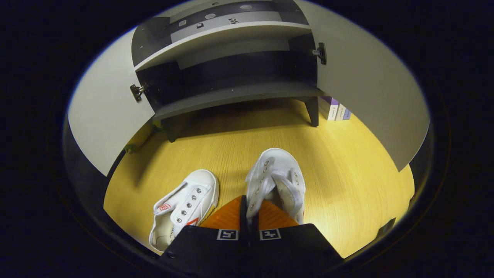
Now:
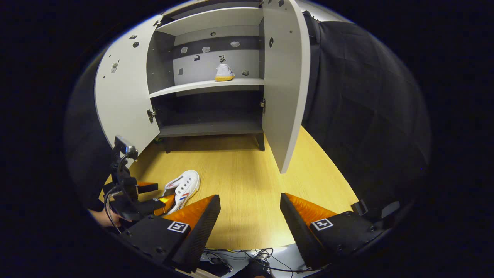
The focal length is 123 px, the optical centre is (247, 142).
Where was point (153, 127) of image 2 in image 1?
[143, 107]
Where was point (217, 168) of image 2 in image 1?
[248, 160]
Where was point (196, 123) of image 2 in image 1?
[207, 92]
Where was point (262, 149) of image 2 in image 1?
[315, 123]
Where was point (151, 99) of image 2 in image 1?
[138, 72]
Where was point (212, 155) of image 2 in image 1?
[236, 138]
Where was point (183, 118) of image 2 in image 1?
[189, 92]
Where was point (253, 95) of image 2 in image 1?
[282, 55]
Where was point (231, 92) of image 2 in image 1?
[253, 53]
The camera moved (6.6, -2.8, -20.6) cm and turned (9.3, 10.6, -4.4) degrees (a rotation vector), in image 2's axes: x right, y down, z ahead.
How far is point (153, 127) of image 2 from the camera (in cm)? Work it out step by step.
Same point in image 1: (143, 107)
Lens distortion: too large to triangulate
Depth by eye ≈ 41.0 cm
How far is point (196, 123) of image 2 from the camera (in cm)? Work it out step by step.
Same point in image 1: (207, 92)
Lens distortion: too large to triangulate
Depth by eye ≈ 52.5 cm
